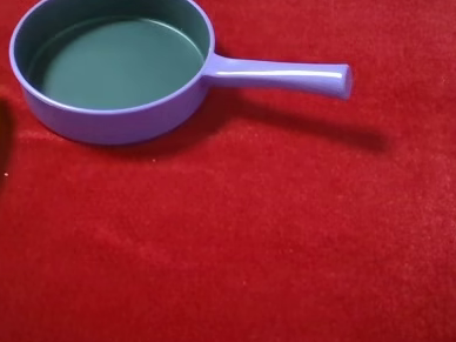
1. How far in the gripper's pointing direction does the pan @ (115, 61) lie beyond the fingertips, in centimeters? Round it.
42 cm.
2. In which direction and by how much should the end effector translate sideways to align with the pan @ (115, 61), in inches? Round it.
3 in to the left.
